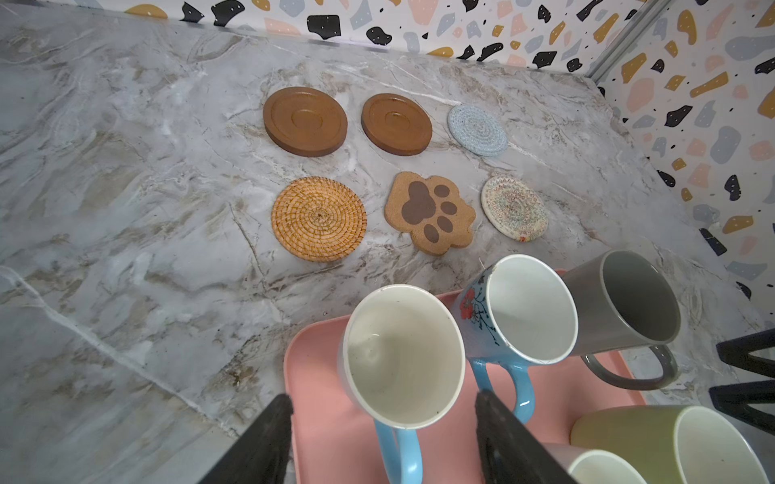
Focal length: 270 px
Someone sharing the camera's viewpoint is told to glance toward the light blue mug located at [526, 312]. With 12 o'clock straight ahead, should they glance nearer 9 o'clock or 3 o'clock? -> 3 o'clock
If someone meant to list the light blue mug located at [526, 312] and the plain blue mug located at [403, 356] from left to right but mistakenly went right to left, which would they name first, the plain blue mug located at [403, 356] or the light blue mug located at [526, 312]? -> The light blue mug
